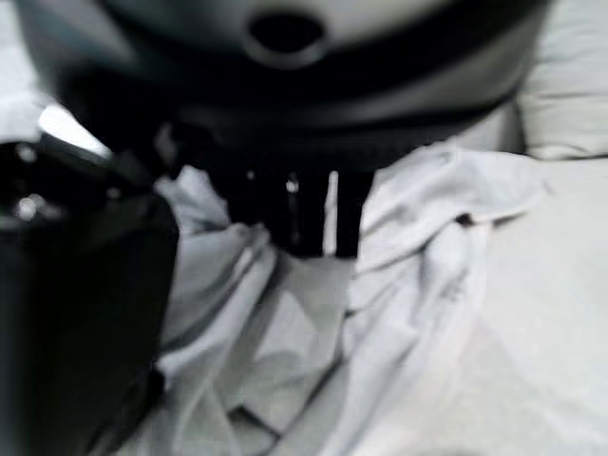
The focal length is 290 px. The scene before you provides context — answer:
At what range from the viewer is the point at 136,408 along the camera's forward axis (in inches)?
3.17

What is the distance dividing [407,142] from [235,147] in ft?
0.123

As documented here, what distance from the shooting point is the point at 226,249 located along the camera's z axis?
0.352ft

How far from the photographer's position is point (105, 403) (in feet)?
0.220

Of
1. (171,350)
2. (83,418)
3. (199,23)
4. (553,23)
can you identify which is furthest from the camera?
(553,23)

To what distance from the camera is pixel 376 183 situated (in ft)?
0.686

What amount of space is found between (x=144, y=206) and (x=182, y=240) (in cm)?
4.0

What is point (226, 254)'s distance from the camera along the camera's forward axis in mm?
106

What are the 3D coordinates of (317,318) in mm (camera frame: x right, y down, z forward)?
(6, 35, 124)

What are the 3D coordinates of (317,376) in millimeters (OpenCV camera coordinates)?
(6, 55, 114)

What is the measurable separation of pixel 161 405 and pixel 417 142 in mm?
103

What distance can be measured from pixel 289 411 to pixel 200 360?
0.039 meters

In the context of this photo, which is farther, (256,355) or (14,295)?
(256,355)

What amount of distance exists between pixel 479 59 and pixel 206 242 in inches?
3.60

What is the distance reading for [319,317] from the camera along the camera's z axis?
12.4cm

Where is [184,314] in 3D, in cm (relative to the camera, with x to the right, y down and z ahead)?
(-4.1, 2.7, 10.0)

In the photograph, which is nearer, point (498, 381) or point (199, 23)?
point (199, 23)

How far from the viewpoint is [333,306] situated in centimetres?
12.6

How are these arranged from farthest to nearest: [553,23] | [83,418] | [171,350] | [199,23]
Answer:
[553,23], [171,350], [83,418], [199,23]

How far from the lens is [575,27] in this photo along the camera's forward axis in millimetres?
443

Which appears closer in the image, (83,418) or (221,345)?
(83,418)

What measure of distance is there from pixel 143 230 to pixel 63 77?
0.099 ft

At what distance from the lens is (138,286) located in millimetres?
65
